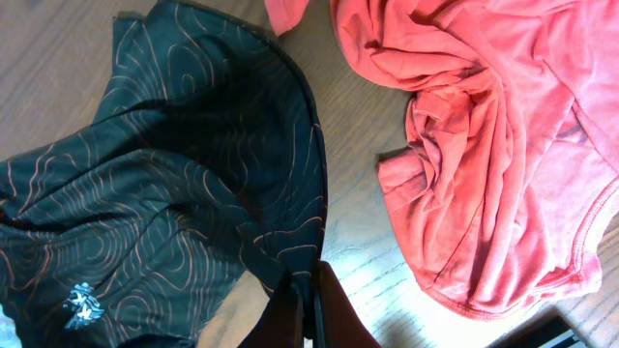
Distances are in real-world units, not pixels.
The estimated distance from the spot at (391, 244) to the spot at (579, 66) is 22.6 cm.
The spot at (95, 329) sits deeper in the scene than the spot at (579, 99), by 11.3 cm.
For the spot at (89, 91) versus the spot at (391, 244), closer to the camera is the spot at (391, 244).
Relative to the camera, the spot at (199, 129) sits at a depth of 33.7 cm.
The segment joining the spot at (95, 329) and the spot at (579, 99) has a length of 56.2 cm.
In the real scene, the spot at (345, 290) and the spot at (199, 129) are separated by 23.6 cm, point to point.
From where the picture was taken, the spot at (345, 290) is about 34.3 cm away.
